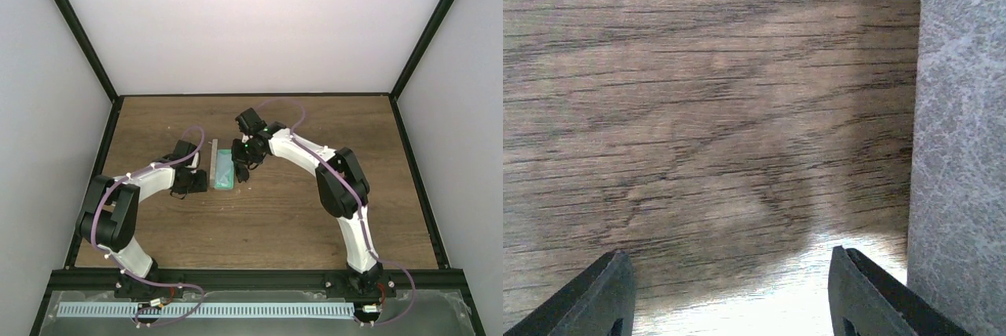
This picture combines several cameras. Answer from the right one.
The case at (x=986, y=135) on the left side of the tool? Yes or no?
no
